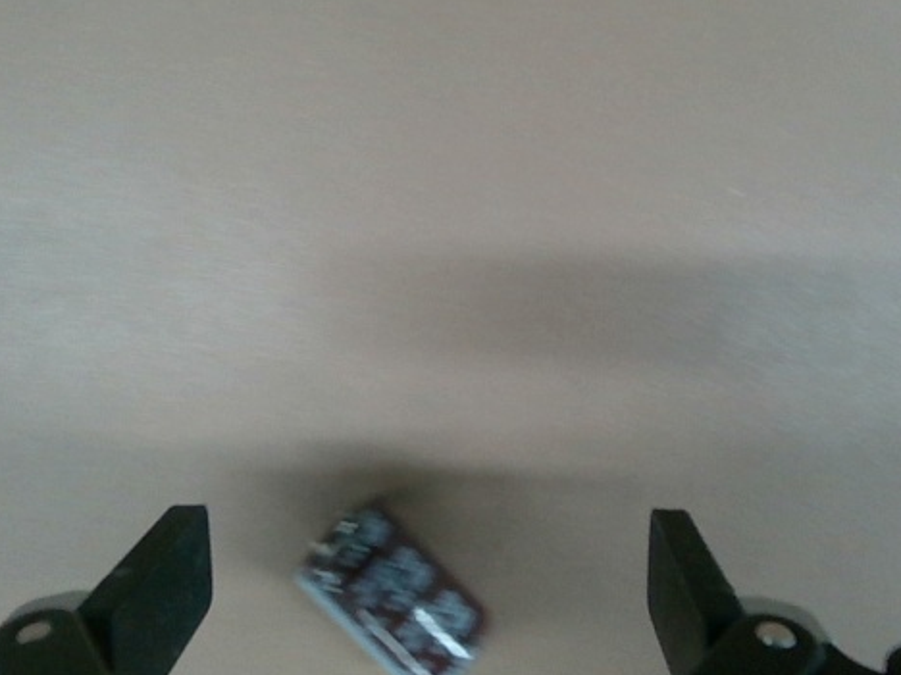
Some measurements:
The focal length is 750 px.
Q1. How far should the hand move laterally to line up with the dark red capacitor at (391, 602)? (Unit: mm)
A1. left by 11 mm

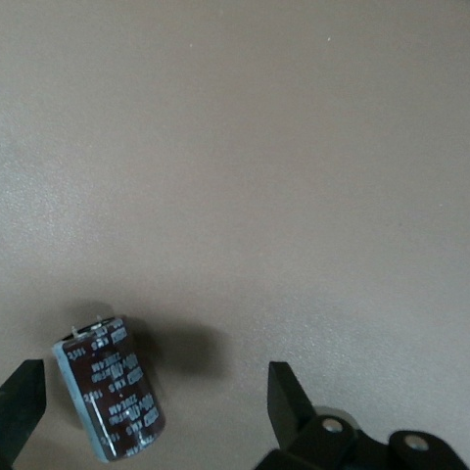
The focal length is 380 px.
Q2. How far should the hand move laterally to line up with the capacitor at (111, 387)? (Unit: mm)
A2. left by 15 mm

